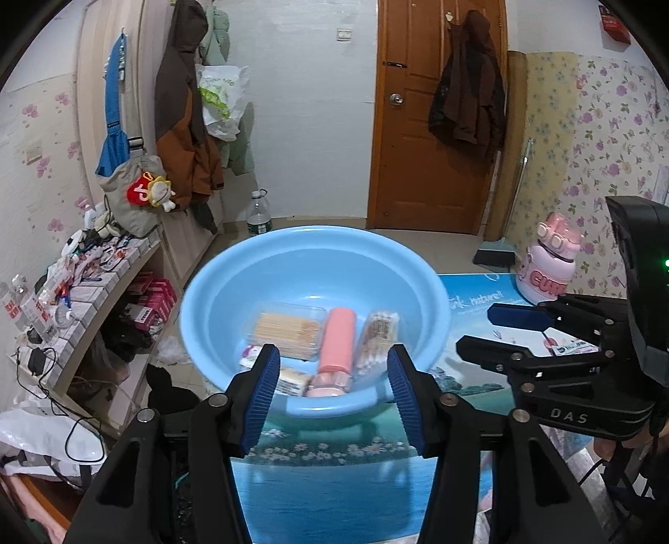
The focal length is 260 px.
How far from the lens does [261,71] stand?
3.469ft

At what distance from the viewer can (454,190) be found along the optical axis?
155.2cm

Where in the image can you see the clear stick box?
(289, 331)

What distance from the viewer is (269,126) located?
1289 millimetres

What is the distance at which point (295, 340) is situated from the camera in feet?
0.946

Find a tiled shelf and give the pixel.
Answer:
[96,289]

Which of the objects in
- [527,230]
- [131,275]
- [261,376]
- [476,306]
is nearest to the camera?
[261,376]

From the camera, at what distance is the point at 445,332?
191 mm

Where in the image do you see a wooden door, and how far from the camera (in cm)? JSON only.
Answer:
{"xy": [422, 126], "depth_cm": 129.3}

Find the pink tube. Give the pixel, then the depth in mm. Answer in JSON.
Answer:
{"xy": [337, 335], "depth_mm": 276}

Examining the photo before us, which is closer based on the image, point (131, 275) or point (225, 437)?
point (225, 437)

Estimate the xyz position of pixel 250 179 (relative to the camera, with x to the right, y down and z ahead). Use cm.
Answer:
(-53.4, -66.8, 149.0)

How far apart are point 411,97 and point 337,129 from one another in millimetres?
498

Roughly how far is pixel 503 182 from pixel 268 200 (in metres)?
1.586

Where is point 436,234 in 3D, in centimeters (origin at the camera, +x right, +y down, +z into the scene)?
(73.6, -35.6, 172.8)

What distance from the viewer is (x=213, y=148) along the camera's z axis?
895 millimetres

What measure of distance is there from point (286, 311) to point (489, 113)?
5.163ft

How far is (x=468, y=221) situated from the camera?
5.583ft

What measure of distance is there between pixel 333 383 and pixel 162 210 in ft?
3.354

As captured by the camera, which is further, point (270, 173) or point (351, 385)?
point (270, 173)

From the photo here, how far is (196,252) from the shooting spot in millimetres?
1241
